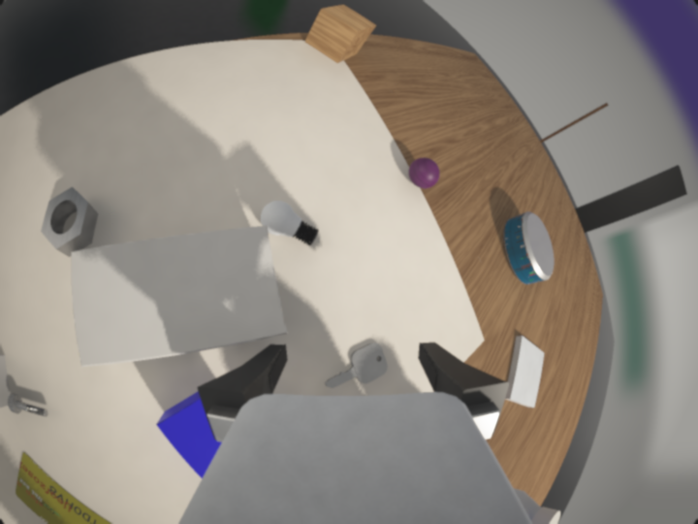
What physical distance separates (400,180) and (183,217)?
17.0cm

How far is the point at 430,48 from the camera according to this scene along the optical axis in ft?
1.175

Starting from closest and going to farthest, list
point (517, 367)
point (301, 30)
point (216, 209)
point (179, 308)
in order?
1. point (179, 308)
2. point (216, 209)
3. point (517, 367)
4. point (301, 30)

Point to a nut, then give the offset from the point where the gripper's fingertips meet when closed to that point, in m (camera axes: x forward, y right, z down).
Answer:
(60, 216), offset (-0.031, -0.170, -0.069)

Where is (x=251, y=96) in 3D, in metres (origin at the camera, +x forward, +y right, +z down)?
(0.174, -0.077, -0.130)

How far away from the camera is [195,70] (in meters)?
0.156

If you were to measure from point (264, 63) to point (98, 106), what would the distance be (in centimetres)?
14.7

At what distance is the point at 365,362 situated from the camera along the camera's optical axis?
0.163 m

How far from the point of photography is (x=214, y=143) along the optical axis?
0.154m

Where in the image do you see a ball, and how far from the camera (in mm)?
(424, 173), 204 mm

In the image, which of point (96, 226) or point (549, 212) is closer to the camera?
point (96, 226)

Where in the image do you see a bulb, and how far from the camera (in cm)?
(287, 222), 14.6 cm

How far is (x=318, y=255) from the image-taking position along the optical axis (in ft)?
0.556

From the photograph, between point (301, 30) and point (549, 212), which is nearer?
point (549, 212)

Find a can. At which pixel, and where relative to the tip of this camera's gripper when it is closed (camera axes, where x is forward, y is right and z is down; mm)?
[528,248], offset (123, 191, -57)

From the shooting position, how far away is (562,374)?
12.00 inches

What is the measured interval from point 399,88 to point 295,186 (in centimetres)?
20.0

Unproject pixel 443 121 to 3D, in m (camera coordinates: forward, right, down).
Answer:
(0.285, 0.116, -0.172)

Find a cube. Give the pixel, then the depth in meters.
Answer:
(339, 32), 0.196 meters

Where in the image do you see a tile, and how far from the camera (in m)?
[524, 373], 0.236 m

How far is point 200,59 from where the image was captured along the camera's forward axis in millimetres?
160

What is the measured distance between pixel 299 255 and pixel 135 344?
4.18 inches

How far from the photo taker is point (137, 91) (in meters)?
0.130
